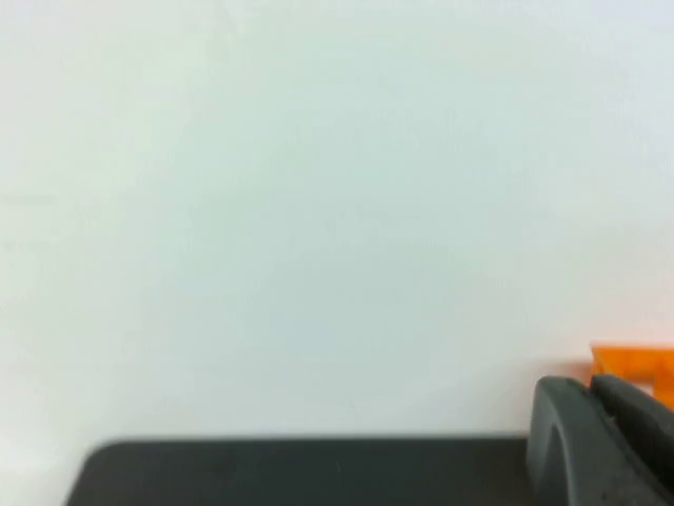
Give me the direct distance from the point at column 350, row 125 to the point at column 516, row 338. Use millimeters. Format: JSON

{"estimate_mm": 240}

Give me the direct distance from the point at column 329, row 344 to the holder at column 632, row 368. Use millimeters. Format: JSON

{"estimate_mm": 262}

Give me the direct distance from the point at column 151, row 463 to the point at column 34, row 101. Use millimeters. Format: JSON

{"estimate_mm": 309}

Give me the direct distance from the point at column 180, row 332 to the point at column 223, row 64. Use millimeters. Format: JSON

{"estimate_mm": 221}

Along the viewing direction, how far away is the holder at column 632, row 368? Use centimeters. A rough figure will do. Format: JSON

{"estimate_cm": 55}

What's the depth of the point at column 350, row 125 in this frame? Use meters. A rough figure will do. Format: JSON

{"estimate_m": 0.47}

